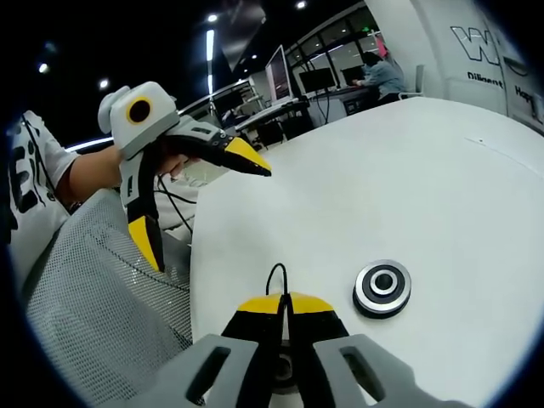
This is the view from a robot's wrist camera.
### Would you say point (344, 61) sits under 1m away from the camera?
no

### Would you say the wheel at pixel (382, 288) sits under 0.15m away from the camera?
yes

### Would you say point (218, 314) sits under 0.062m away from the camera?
no

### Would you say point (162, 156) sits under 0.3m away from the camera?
yes

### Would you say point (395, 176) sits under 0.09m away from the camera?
no

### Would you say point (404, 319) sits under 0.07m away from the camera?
no

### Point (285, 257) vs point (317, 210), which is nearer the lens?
point (285, 257)

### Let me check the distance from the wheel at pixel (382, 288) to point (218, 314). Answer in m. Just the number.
0.148

